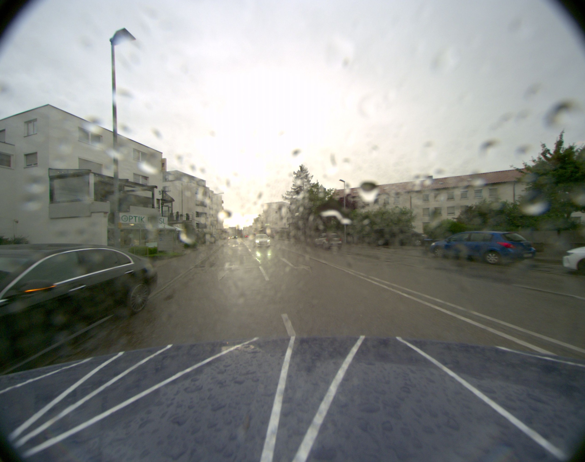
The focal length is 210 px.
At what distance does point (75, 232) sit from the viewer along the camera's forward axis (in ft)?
55.1

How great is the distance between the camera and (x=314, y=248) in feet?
67.3

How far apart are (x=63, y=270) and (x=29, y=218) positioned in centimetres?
2562

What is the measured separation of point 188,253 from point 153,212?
25.1 feet

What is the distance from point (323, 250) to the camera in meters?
18.6

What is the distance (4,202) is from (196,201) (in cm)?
3230

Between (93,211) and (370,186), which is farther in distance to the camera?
(370,186)

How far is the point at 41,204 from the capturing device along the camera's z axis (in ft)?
59.2

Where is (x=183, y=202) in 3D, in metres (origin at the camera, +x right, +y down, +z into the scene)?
(-25.61, -7.04, 47.65)

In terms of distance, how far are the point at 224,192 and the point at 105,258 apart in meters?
32.9

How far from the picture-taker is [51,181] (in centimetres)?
1765

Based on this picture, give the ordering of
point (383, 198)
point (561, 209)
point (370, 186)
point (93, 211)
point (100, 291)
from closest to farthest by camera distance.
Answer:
point (100, 291)
point (93, 211)
point (561, 209)
point (383, 198)
point (370, 186)

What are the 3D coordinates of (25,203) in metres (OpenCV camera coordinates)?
(-24.35, -2.70, 18.68)

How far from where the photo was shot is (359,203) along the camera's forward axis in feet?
145

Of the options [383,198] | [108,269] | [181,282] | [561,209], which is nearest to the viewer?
[108,269]

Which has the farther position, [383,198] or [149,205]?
[383,198]

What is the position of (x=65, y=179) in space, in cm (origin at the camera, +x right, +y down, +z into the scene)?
(-1919, -454, 1727)

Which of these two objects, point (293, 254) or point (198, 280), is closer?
point (198, 280)

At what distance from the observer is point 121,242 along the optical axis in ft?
63.6

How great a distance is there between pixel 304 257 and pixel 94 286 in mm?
10848

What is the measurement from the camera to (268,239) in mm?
23006

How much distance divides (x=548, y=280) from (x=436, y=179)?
4140 cm

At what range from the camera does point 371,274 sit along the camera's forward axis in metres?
7.91
